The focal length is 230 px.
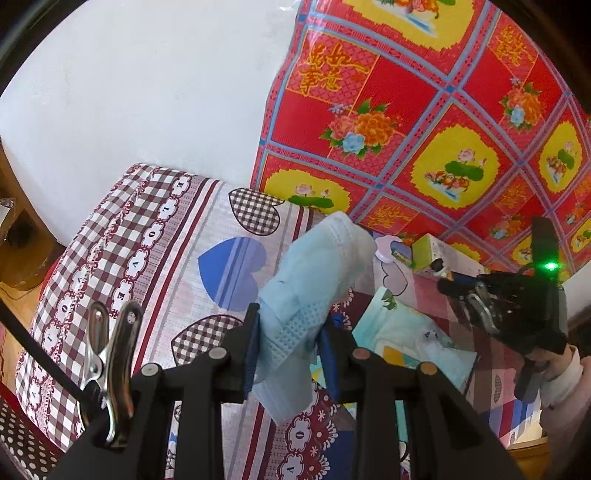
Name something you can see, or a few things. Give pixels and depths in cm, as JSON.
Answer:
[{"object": "pale blue face mask", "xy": [314, 270], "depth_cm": 10.6}, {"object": "red floral cloth", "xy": [425, 122], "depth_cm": 16.3}, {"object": "bedsheet", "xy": [155, 236], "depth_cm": 22.0}]

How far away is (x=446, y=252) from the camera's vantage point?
281 millimetres

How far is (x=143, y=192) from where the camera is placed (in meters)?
0.25

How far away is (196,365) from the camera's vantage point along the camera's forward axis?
0.225 feet

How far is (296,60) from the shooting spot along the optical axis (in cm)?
14.3

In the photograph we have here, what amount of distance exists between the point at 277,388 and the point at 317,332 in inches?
1.39

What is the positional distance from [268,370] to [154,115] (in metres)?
0.30

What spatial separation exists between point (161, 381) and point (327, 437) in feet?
0.60

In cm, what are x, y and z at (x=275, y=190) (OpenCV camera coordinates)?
(-1.4, -8.1, 28.8)

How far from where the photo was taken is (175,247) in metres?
0.22

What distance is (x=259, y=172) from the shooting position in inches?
10.54

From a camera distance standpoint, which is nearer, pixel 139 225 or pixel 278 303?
pixel 278 303

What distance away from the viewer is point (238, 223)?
0.26m

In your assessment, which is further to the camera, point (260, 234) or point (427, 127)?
point (260, 234)

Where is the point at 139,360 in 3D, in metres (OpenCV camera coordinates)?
(-0.132, 0.098, 0.156)

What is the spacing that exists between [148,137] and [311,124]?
219mm

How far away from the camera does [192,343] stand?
0.18 metres

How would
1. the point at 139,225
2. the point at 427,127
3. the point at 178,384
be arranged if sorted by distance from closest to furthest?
the point at 178,384 → the point at 427,127 → the point at 139,225
